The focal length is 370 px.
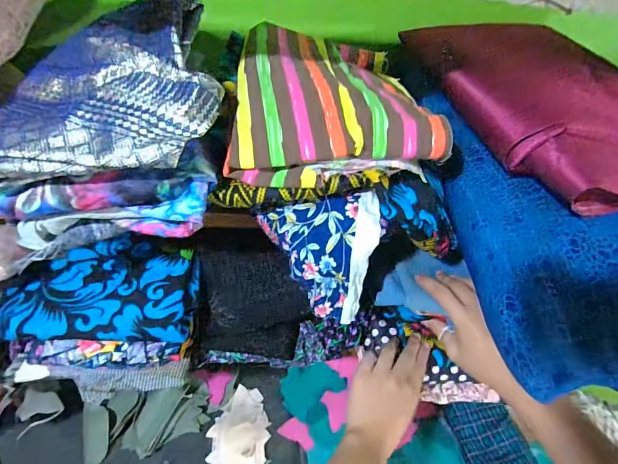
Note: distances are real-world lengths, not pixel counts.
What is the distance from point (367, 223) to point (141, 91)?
0.214 metres

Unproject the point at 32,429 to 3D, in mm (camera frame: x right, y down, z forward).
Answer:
(-479, 342, 647)

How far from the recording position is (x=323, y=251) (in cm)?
33.5

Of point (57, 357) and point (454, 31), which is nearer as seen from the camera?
point (57, 357)

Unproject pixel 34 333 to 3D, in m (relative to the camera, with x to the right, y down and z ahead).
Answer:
(-0.296, 0.109, 0.404)

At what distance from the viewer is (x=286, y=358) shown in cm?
48.4

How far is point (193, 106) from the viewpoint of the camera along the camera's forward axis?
291 millimetres

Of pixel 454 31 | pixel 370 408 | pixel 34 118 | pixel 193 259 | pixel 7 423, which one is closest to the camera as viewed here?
pixel 34 118

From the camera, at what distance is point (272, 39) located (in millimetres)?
431

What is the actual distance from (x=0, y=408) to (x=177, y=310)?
52.0cm

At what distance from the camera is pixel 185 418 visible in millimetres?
678

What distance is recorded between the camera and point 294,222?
33.4cm

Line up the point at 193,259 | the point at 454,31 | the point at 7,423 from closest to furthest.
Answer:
the point at 193,259, the point at 454,31, the point at 7,423

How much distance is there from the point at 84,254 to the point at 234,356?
225 mm

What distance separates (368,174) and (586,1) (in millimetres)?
220

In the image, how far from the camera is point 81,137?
269mm

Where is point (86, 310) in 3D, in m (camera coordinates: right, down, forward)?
(-0.242, 0.085, 0.406)

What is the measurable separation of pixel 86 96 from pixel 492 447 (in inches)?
31.51

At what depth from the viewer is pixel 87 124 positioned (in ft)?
0.897

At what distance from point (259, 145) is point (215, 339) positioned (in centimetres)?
29.4

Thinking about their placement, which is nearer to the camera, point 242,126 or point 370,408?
point 242,126

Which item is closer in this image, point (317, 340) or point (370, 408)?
point (370, 408)

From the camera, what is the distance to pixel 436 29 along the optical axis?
1.862ft
